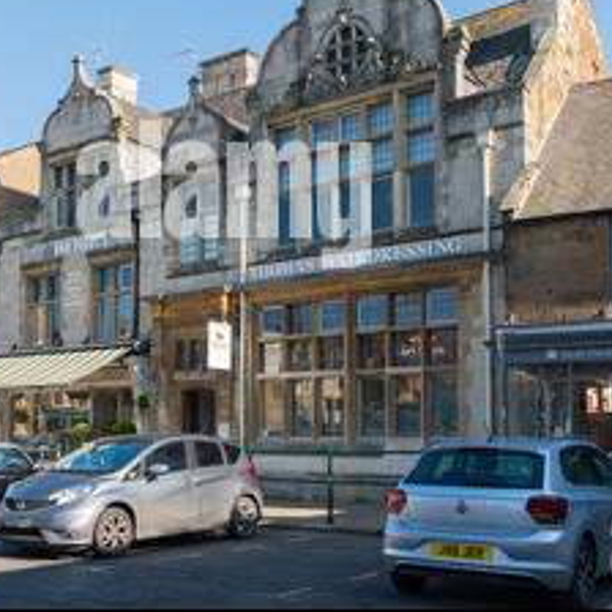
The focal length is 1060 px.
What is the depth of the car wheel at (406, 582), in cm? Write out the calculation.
Edges: (390, 580), (427, 584)
Actual size ~ 36.2 cm
Size in pixels = sqrt((427 - 390)**2 + (584 - 580)**2) = 37 px
Depth = focal length * actual size / size in pixels = 1060 * 36.2 / 37 = 1037.1 cm
